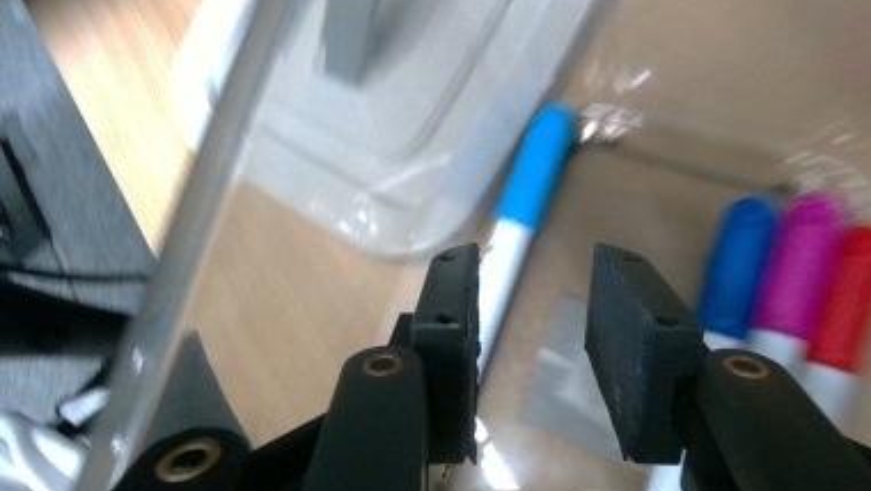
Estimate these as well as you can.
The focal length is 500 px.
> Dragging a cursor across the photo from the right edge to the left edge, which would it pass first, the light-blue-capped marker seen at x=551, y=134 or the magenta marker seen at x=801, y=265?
the magenta marker
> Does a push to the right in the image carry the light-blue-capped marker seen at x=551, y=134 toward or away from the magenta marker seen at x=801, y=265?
toward
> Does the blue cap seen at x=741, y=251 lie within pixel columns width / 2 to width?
yes
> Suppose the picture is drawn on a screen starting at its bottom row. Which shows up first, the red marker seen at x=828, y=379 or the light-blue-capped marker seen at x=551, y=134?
the red marker
